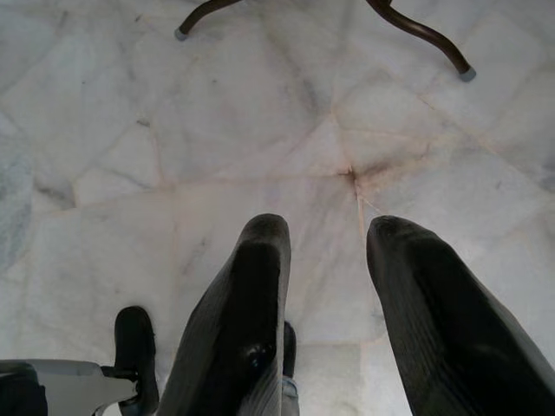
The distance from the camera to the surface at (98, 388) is 481mm.
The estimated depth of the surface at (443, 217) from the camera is 669mm.
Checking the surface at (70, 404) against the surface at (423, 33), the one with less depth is the surface at (70, 404).
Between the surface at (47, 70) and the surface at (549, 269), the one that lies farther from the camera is the surface at (47, 70).
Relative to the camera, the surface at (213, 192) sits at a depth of 724mm.
